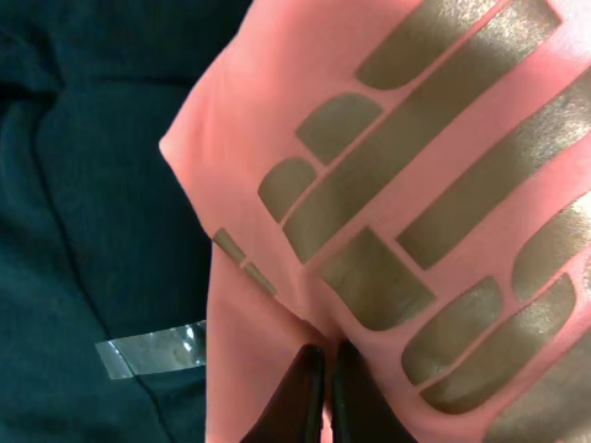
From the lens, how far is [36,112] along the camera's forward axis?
4.05 inches

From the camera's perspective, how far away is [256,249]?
8.9cm

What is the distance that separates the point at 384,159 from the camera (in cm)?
7.6

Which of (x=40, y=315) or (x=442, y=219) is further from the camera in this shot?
(x=40, y=315)

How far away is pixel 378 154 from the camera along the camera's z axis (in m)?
0.076

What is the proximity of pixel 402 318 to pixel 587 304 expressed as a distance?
1.31 inches

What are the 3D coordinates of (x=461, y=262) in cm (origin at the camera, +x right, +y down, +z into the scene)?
(3.1, 0.8, 7.2)

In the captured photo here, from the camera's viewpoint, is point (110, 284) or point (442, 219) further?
point (110, 284)

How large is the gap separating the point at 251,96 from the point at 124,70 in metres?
0.035

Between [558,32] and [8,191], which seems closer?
[558,32]

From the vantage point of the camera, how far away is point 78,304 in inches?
4.19

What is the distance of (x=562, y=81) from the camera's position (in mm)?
67

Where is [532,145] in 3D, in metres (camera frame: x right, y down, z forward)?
(0.042, -0.014, 0.069)

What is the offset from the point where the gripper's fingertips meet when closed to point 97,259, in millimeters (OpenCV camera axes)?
(-55, -24, 9)

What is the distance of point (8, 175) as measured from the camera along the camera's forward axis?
10.6 centimetres

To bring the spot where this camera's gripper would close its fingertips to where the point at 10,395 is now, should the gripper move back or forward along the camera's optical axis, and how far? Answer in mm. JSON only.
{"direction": "forward", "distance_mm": 19}

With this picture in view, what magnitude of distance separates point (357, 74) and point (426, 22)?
0.015m

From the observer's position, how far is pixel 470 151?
0.071m

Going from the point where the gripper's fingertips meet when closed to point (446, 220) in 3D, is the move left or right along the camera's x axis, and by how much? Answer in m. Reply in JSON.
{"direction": "right", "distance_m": 0.023}

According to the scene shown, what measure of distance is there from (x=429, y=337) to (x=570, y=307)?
2.6cm

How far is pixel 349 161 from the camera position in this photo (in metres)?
0.078

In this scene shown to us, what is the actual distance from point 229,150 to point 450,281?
0.172 feet

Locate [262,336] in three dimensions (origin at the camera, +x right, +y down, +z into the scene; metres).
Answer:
(-0.007, 0.026, 0.090)

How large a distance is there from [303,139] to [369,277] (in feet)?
0.099

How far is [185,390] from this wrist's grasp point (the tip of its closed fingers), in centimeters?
4.0
